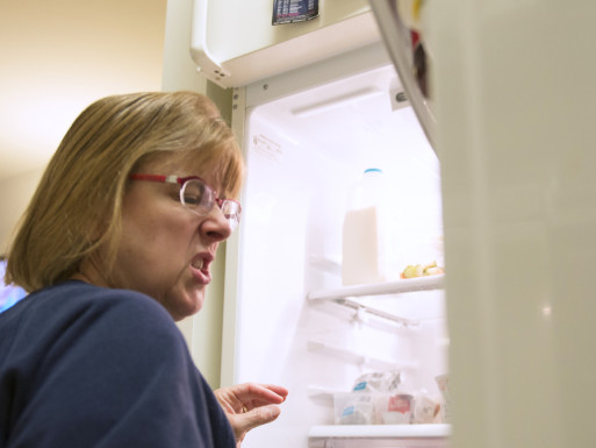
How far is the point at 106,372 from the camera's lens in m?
0.49

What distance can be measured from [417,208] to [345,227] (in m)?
0.18

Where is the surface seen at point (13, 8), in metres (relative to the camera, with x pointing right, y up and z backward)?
(-1.32, 1.00, -3.53)

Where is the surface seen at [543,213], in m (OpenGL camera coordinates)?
(0.10, 0.00, -0.31)

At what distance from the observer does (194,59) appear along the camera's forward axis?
1.40 metres

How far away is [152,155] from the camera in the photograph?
823 millimetres

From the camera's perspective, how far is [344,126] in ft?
5.19

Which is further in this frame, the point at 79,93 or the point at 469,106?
the point at 79,93

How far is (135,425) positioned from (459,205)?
245 millimetres

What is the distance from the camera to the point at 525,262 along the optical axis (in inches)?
12.4

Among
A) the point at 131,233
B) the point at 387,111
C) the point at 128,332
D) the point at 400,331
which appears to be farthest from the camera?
the point at 400,331

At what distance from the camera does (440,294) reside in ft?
5.70

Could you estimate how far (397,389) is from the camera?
163 centimetres

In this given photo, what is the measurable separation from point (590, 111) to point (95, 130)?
62 cm

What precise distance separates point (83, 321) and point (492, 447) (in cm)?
32

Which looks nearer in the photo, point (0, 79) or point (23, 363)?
point (23, 363)

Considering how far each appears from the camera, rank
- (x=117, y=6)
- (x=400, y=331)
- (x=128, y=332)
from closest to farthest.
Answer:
(x=128, y=332) → (x=400, y=331) → (x=117, y=6)

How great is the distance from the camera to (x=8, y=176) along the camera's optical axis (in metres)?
5.55

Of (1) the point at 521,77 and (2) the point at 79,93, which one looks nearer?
(1) the point at 521,77

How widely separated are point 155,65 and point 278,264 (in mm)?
2855

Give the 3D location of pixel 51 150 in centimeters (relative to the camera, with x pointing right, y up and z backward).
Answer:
(-161, 48, -501)

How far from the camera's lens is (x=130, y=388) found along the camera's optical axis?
1.60 ft

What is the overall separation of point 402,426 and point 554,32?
1117 millimetres
